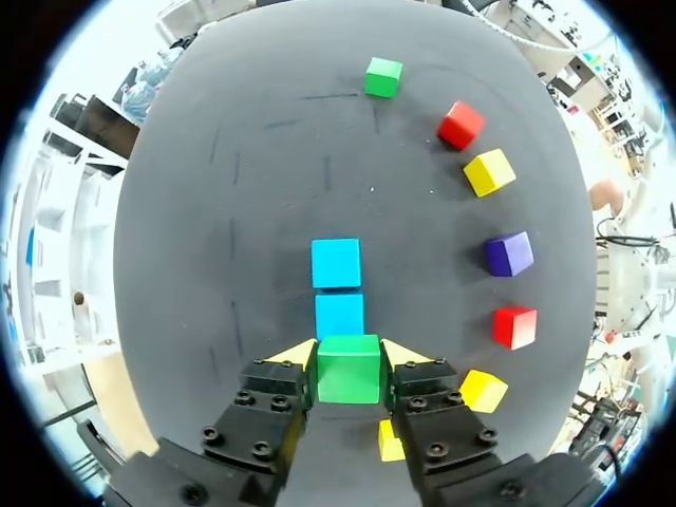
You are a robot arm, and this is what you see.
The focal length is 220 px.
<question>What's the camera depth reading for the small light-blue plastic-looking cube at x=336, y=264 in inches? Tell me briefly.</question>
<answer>In camera coordinates, the small light-blue plastic-looking cube at x=336, y=264 has a depth of 5.4 inches.</answer>
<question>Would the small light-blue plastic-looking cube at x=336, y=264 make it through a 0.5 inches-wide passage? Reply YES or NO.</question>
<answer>NO</answer>
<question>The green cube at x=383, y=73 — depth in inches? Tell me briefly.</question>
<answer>From the lens, the green cube at x=383, y=73 is about 5.8 inches away.</answer>
